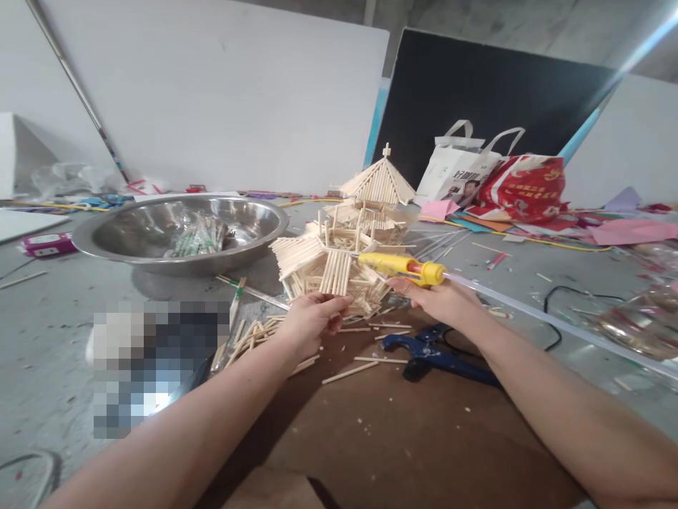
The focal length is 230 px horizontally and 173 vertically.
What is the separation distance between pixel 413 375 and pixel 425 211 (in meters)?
0.68

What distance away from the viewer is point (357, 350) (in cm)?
31.5

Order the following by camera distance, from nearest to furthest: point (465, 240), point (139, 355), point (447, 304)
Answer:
point (447, 304) < point (139, 355) < point (465, 240)

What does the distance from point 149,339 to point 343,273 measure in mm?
267

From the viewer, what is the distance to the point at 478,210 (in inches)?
33.61

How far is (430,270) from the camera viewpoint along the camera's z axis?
221mm

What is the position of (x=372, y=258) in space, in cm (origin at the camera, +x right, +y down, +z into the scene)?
(3.9, 0.6, 27.2)

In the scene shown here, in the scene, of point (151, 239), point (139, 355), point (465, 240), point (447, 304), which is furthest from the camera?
point (465, 240)

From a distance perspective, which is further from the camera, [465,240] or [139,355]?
[465,240]

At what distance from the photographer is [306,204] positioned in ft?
2.61

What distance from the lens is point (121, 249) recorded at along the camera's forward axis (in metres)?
0.40

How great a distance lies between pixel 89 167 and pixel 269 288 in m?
0.69

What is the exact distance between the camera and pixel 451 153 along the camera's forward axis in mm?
752

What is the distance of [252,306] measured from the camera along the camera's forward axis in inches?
14.54

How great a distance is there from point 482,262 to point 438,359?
0.38 meters

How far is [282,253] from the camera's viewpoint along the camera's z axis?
0.35m

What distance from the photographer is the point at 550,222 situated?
81.2 centimetres

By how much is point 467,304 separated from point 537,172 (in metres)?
0.76

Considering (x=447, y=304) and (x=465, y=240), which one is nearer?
(x=447, y=304)

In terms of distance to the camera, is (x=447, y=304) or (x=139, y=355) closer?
(x=447, y=304)

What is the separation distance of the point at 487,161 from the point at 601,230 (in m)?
0.49

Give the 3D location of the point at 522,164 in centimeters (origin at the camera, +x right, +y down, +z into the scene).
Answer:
(56.1, -36.8, 69.0)

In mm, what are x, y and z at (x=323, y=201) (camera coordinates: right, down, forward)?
(-60, -267, 858)
